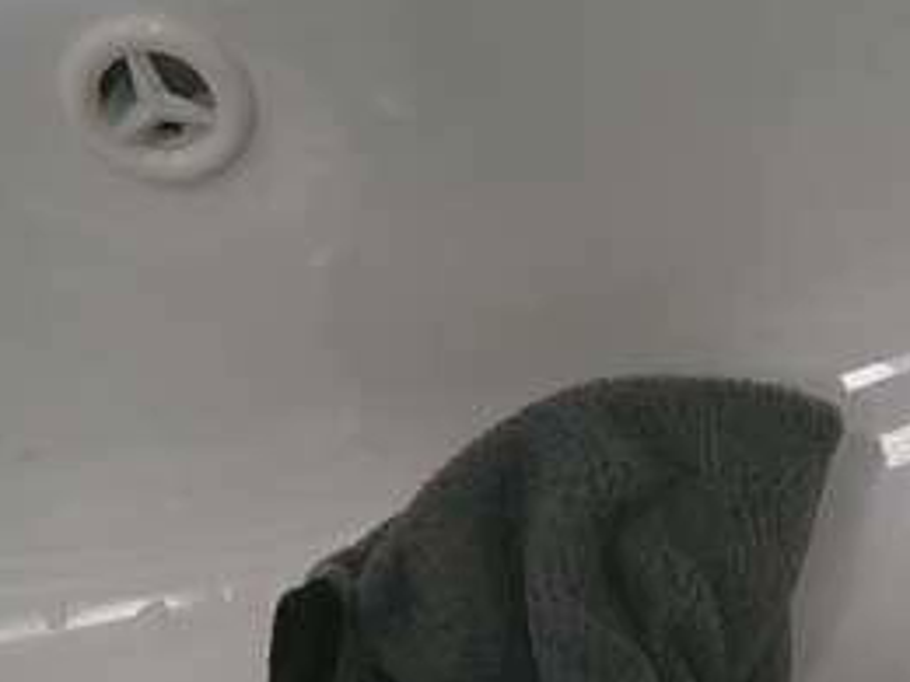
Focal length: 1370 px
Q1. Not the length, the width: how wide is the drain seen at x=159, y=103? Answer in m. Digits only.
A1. 0.027

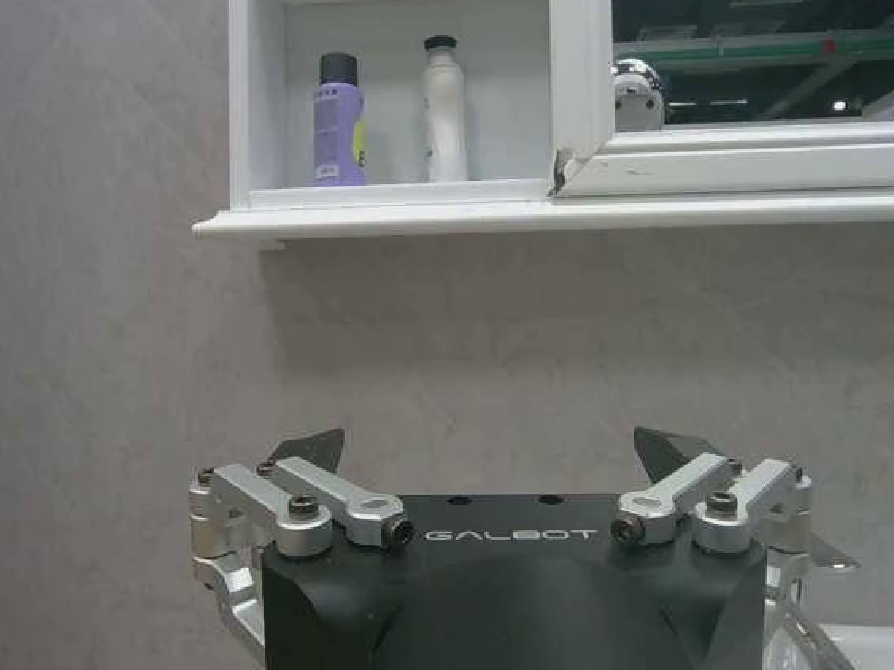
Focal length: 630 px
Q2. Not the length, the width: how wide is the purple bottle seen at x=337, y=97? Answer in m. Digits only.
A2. 0.040

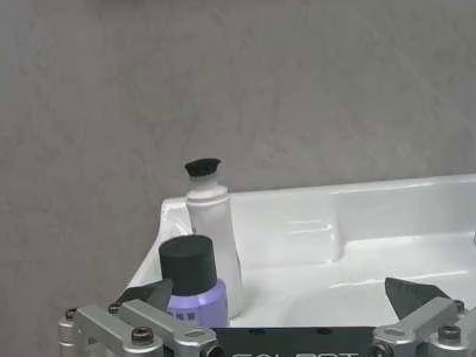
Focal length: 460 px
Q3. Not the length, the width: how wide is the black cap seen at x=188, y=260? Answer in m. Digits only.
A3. 0.032

